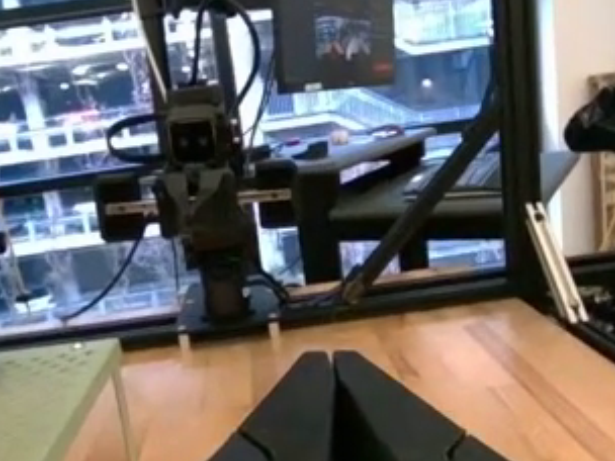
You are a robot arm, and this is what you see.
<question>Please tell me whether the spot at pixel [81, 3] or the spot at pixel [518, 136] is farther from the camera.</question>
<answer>spot at pixel [81, 3]</answer>
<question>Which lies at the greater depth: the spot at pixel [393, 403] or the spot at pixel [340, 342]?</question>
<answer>spot at pixel [340, 342]</answer>
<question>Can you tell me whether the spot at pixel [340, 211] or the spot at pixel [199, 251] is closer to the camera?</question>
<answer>spot at pixel [199, 251]</answer>
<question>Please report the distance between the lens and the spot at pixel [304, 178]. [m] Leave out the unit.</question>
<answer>1.177</answer>
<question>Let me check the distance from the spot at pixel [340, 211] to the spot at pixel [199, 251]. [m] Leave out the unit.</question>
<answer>0.446</answer>
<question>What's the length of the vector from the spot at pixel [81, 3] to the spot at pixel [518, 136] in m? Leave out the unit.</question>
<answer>3.159</answer>
